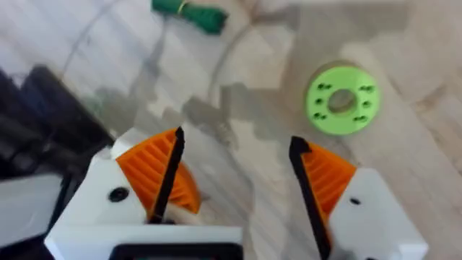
- Estimate how far from the lens the disc is.
- ~0.350 meters.
- the disc how wide
- ~0.088 meters.
- Give me the depth of the vegetable.
- ~0.328 meters.
